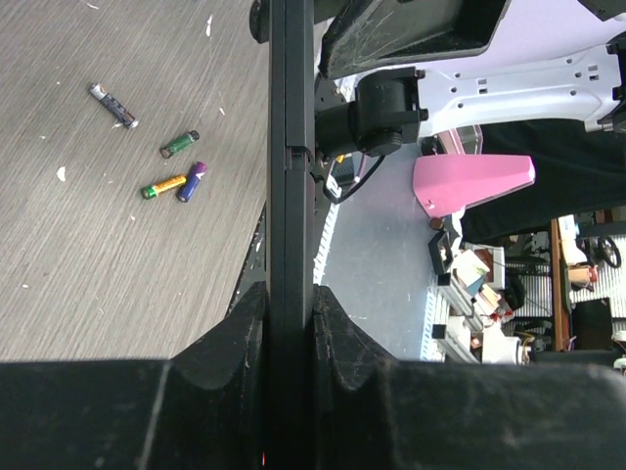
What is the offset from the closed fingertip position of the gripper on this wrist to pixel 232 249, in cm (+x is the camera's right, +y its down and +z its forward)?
(-7.3, -0.4, 28.0)

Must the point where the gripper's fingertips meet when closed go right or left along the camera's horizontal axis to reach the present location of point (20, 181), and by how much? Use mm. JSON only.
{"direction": "left", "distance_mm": 187}

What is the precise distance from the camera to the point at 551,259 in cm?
285.1

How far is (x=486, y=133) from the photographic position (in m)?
1.219

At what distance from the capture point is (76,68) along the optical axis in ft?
1.032

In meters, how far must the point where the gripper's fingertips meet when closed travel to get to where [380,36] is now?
0.095

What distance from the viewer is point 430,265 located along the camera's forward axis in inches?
34.42

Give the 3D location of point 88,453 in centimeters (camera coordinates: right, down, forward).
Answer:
(-1.6, 1.6, 2.9)

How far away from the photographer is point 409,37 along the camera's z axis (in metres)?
0.163

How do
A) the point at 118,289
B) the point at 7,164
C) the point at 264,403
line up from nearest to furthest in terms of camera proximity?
1. the point at 264,403
2. the point at 7,164
3. the point at 118,289

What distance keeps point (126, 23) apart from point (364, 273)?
444 millimetres

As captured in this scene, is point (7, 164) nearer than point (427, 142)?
Yes

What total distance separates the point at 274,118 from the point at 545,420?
0.302 ft

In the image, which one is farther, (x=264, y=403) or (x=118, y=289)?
(x=118, y=289)

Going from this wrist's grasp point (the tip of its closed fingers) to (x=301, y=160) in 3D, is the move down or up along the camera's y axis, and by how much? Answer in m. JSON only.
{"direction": "up", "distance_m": 0.038}

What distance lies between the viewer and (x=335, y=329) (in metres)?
0.095

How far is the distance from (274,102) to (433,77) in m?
0.411

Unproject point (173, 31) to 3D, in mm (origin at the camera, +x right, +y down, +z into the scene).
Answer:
(-133, -193, 395)

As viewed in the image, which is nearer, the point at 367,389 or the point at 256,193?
the point at 367,389

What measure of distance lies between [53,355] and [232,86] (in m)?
0.313

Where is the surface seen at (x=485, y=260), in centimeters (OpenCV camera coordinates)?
(162.7, 24.5, 405.5)

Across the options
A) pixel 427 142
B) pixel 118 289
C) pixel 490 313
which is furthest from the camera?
pixel 490 313

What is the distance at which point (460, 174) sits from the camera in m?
0.798

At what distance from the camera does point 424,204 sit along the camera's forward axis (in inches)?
33.83

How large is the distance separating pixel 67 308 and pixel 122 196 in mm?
97

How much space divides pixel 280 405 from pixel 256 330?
0.063ft

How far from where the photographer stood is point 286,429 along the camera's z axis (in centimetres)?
9.6
